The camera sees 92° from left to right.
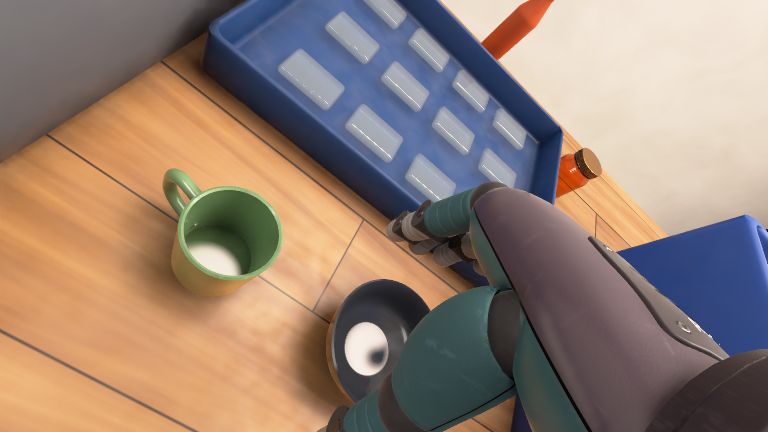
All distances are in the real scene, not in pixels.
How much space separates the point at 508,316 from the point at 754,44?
2629 mm

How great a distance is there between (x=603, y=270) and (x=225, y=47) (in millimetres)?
392

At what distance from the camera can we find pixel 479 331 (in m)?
0.093

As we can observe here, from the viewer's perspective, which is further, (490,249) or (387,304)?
(387,304)

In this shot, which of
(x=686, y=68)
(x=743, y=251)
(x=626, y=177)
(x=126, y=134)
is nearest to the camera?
(x=126, y=134)

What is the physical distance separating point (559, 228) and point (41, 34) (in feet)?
1.033

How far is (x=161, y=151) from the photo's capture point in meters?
0.354

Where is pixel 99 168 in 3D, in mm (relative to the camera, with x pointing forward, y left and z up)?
(321, 244, 41)

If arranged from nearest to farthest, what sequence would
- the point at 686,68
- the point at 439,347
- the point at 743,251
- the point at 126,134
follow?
1. the point at 439,347
2. the point at 126,134
3. the point at 743,251
4. the point at 686,68

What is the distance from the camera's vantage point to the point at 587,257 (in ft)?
0.305

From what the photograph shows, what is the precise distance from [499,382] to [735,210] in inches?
129.80

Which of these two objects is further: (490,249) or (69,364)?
(69,364)

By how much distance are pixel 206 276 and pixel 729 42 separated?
8.507 ft

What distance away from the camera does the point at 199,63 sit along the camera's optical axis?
0.411 metres

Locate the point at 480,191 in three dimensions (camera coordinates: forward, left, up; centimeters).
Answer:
(14.1, -3.6, 0.9)

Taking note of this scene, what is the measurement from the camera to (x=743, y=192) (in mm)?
2362

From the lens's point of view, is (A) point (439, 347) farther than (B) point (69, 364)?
No

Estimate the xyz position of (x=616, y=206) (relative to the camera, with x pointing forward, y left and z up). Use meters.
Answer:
(0.871, -0.541, 0.022)

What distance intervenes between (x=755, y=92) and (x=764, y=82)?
0.058 m

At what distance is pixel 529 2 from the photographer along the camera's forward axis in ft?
2.129

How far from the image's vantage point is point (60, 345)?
26.7 cm

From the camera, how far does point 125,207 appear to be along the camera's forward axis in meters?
0.321

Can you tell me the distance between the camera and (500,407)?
18.28 inches
